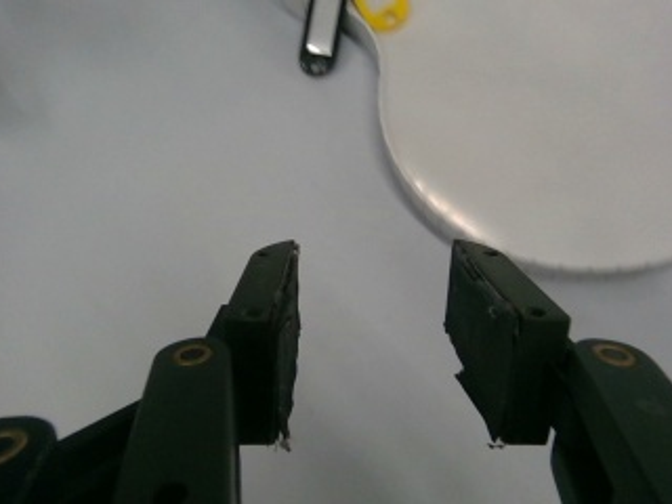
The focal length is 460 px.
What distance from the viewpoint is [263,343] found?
0.07 metres

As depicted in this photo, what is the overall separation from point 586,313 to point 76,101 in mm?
294

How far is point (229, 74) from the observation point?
253 mm

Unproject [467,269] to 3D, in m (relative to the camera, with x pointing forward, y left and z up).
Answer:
(0.093, -0.027, -0.004)

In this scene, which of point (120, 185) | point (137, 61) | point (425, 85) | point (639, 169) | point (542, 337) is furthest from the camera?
point (137, 61)

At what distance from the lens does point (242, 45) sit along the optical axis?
0.26 meters

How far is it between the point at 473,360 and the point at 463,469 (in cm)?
11.1

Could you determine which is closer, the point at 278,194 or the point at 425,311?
the point at 425,311

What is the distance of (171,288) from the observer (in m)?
0.22

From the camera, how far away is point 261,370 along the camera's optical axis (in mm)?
74

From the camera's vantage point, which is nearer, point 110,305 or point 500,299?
point 500,299

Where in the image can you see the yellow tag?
[381,11]

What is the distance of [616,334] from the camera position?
0.18 metres

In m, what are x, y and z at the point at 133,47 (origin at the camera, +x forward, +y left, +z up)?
(0.274, 0.122, 0.124)

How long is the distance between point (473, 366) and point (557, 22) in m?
0.19

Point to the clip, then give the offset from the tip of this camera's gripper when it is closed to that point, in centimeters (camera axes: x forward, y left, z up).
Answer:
(318,40), offset (12.4, 1.8, 11.6)

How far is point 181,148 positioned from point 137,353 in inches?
4.30

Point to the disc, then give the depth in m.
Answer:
(574, 135), 0.191 m

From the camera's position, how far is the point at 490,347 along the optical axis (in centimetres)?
8.1

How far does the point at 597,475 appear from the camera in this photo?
61 mm
